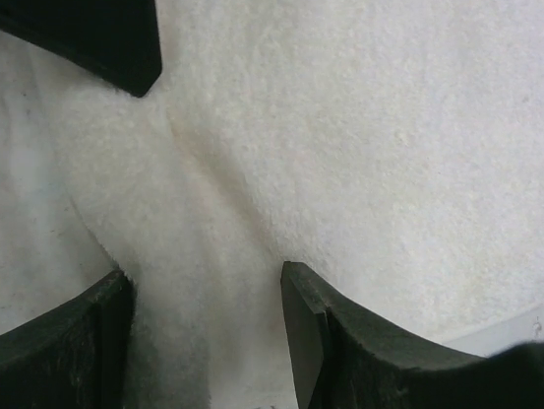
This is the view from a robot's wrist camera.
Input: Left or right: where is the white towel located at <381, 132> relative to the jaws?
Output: right
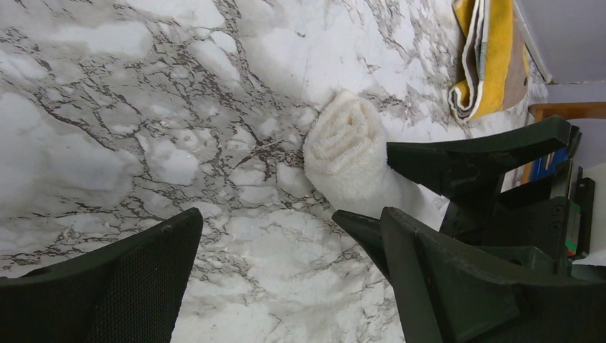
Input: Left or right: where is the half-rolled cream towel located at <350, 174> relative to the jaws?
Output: right
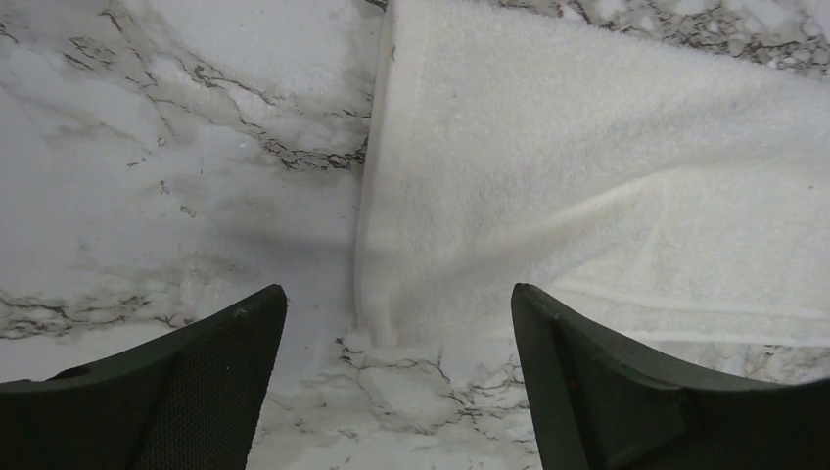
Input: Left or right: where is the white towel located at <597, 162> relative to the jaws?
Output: right
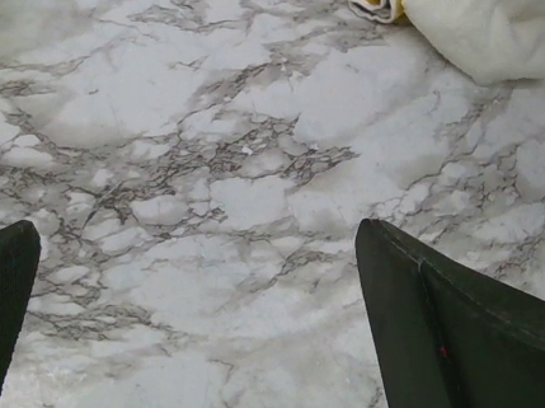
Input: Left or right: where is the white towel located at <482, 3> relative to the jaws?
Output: right
